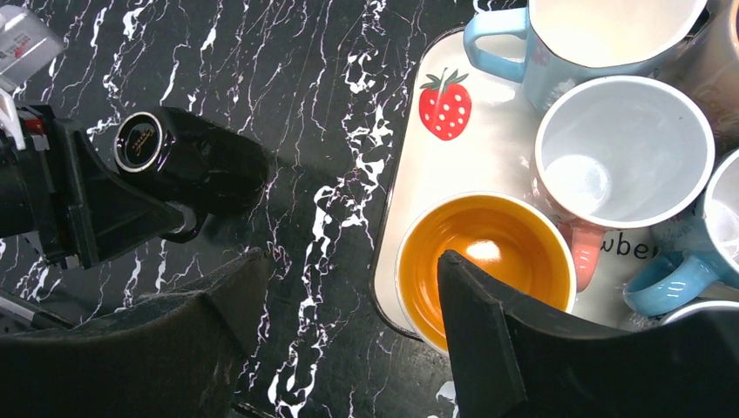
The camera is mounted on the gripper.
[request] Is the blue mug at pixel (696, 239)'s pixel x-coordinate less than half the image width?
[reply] no
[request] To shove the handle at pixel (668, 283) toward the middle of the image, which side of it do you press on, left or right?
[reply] right
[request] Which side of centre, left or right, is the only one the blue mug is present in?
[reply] right
